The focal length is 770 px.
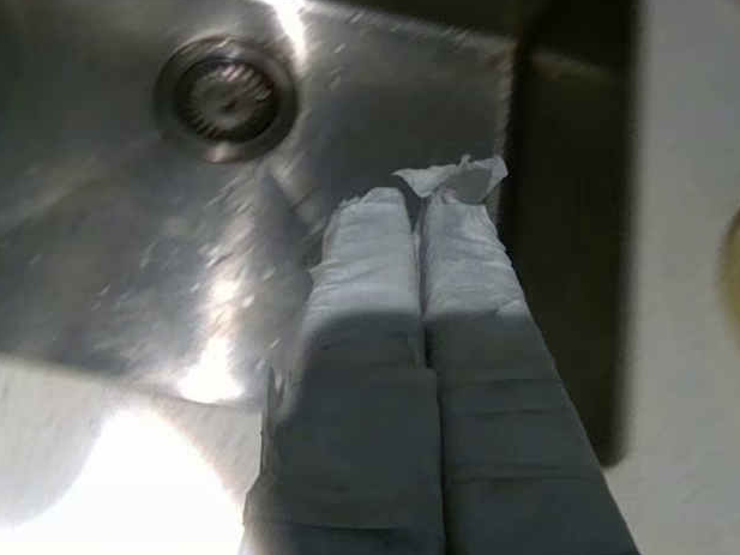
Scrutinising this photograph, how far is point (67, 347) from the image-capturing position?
538 mm

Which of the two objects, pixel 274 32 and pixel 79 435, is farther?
pixel 274 32

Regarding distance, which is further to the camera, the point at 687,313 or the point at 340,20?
the point at 340,20

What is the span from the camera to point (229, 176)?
0.601 meters

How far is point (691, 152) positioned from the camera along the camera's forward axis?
0.395m

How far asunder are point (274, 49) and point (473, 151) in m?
0.188

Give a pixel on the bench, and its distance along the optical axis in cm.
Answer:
(715, 504), 34.0 cm

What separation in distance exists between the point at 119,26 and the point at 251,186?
18.8cm

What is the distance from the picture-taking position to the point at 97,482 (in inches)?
12.41

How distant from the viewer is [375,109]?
638 mm

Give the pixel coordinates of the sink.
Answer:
(66,229)

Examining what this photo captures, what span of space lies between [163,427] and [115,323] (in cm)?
24.3

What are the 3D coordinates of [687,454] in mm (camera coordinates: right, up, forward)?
(139, -78, 346)

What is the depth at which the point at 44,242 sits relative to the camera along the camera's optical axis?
56.4cm

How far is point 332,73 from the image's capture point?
647 mm

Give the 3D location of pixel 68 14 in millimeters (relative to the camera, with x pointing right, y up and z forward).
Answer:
(-255, 222, 637)

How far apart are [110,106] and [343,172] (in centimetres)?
19.5

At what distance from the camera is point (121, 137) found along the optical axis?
1.977 feet
